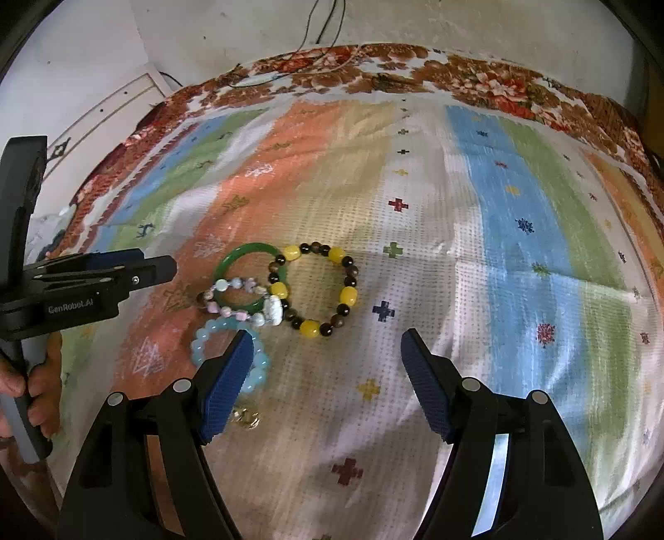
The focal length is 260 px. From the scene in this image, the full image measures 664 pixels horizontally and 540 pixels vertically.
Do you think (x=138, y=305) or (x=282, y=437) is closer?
(x=282, y=437)

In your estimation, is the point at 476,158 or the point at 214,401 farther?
the point at 476,158

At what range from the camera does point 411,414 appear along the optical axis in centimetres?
14.0

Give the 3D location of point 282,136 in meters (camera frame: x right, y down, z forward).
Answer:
(-0.080, -0.225, 0.375)

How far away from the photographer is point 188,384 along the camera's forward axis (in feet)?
0.23

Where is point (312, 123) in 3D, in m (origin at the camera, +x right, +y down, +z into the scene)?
(-0.031, -0.256, 0.385)

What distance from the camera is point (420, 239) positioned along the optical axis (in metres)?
0.21

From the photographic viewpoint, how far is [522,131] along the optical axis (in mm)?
333

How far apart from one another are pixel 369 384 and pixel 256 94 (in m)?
0.77

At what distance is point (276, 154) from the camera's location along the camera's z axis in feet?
1.12

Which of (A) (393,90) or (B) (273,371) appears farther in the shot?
(A) (393,90)

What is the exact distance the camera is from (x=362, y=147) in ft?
1.05

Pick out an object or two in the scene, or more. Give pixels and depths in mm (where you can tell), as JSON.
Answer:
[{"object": "light blue bead bracelet", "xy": [203, 339]}, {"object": "green bangle", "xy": [249, 250]}, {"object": "white charm", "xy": [274, 310], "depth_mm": 186}]

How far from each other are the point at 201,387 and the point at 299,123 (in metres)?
0.44

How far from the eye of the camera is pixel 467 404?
0.06 meters

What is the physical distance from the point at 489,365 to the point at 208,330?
22.0 cm

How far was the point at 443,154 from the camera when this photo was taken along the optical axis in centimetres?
28.5

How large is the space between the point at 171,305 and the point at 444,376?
239 mm
